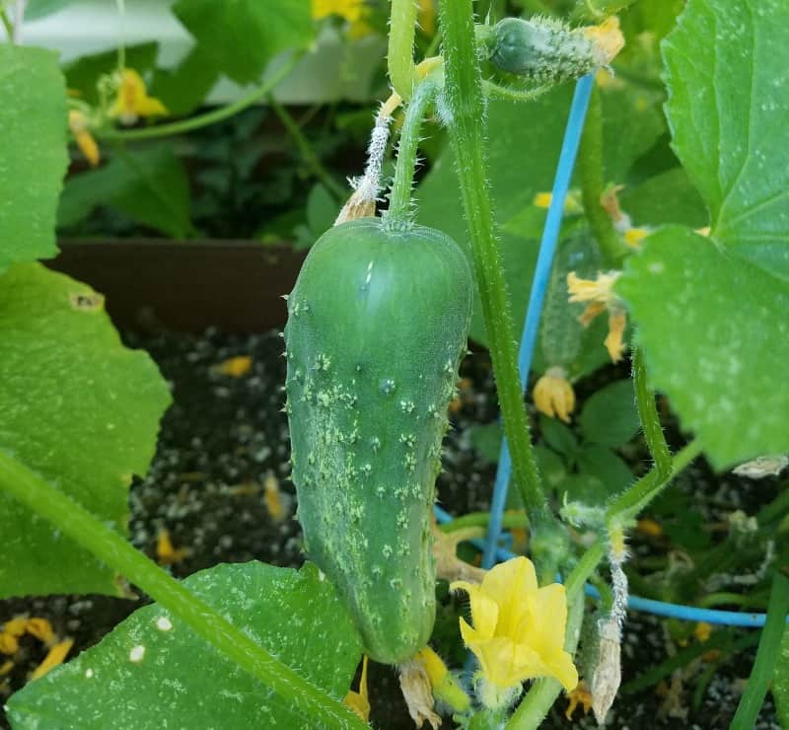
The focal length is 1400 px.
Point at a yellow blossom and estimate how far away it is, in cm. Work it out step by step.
Location: (518, 627)
Opposite edges: (496, 566), (534, 677)
Apparent size = sqrt((534 - 496)^2 + (677 - 566)^2) = 117 px
Actual size: about 3.0 cm
Distance = focal length * actual size / apparent size = 1400 * 3.0 / 117 = 35.9 cm
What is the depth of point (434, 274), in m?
0.34
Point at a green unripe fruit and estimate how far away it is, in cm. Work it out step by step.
Location: (376, 415)
Opposite edges: (372, 656), (376, 222)
Apparent size = sqrt((376 - 372)^2 + (656 - 222)^2) = 434 px
Actual size: about 10.8 cm
Distance = focal length * actual size / apparent size = 1400 * 10.8 / 434 = 34.8 cm
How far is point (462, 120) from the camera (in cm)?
35.0
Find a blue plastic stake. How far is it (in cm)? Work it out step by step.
Location: (537, 296)
Opposite edges: (482, 564), (585, 79)
Apparent size = sqrt((585 - 482)^2 + (564 - 79)^2) = 496 px
Actual size: about 14.5 cm
Distance = focal length * actual size / apparent size = 1400 * 14.5 / 496 = 40.9 cm
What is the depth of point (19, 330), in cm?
47.1
